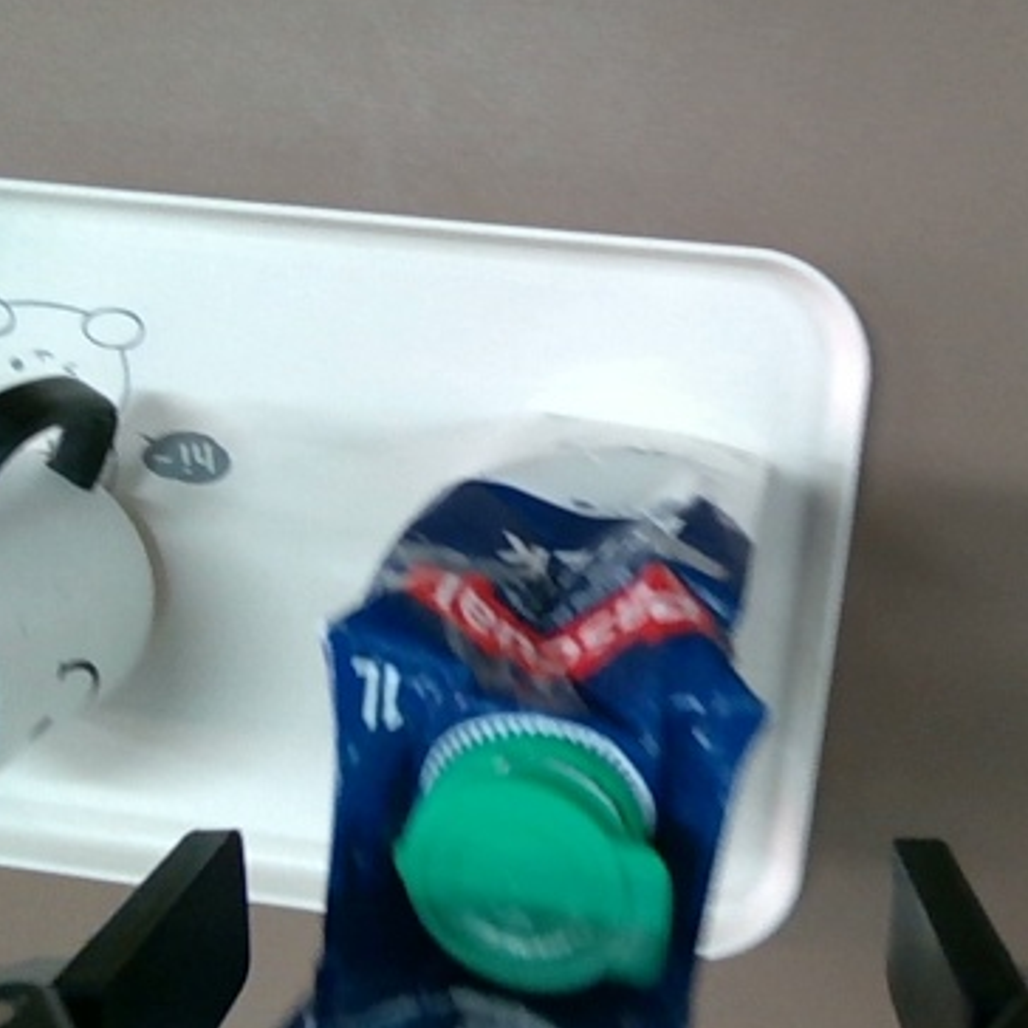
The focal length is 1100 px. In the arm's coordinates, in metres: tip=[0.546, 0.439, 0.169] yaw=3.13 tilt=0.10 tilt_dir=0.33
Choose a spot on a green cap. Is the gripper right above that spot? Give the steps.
Green cap: pixel (535, 874)
Where the gripper would land: (579, 865)
Gap right in the image ≈ -0.002 m
Gap up in the image ≈ 0.012 m
Image right, in the arm's axes = (cos(yaw), sin(yaw)) = (cos(3.13), sin(3.13)) = (-1.000, 0.012)
Image up, in the arm's axes = (-sin(yaw), cos(yaw)) = (-0.012, -1.000)
Move = gap right * image right + gap up * image up = -0.002 * (-1.000, 0.012) + 0.012 * (-0.012, -1.000) = (0.002, -0.012) m
New position = tip + move = (0.546, 0.439) + (0.002, -0.012) = (0.548, 0.427) m
Distance to move = sqrt(0.002^2 + (-0.012)^2) = 0.012 m
Lined up (within 0.02 m)? 0.012 < 0.02, so yes
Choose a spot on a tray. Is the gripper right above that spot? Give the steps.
Tray: pixel (314, 365)
Where the gripper would land: (579, 865)
Gap right in the image ≈ -0.105 m
Gap up in the image ≈ 0.066 m
Image right, in the arm's axes = (cos(yaw), sin(yaw)) = (cos(3.13), sin(3.13)) = (-1.000, 0.012)
Image up, in the arm's axes = (-sin(yaw), cos(yaw)) = (-0.012, -1.000)
Move = gap right * image right + gap up * image up = -0.105 * (-1.000, 0.012) + 0.066 * (-0.012, -1.000) = (0.104, -0.067) m
New position = tip + move = (0.546, 0.439) + (0.104, -0.067) = (0.650, 0.372) m
Distance to move = sqrt(0.104^2 + (-0.067)^2) = 0.124 m
Lined up (within 0.02 m)? 0.124 >= 0.02, so no
